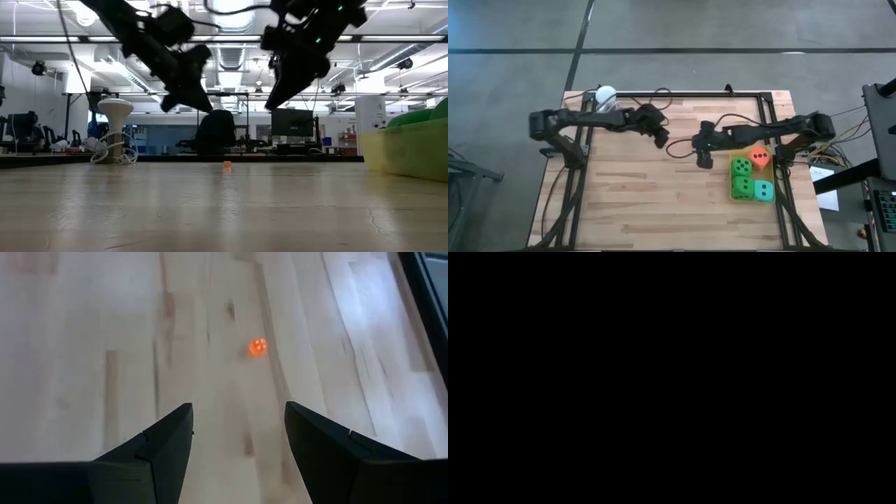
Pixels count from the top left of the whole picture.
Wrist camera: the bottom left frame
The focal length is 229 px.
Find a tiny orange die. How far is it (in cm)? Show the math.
Location: (258, 348)
Opposite edges: (247, 346), (267, 346)
Size in the image = 267 - 247 = 20 px
Actual size ~ 2.2 cm
Distance = focal length * actual size / size in the image = 229 * 2.2 / 20 = 25.2 cm
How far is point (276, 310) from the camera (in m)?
0.267
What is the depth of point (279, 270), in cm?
28.4
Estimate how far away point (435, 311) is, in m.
0.303
